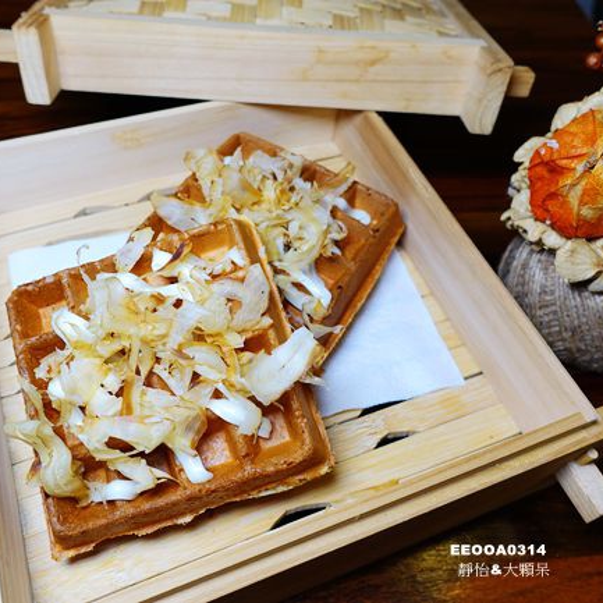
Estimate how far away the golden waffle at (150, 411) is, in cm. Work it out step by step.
Edge pixels: (8, 433), (312, 334)
Real span ≈ 13.5 cm
Span in pixels = √((312 - 8)² + (433 - 334)²) = 320 px
Focal length ≈ 600 px
Distance = focal length × real span / span in pixels = 600 × 13.5 / 320 = 25.3 cm
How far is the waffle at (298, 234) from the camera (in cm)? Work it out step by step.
Edge pixels: (188, 152), (373, 291)
Real span ≈ 12.2 cm
Span in pixels = √((373 - 188)² + (291 - 152)²) = 231 px
Distance = focal length × real span / span in pixels = 600 × 12.2 / 231 = 31.7 cm
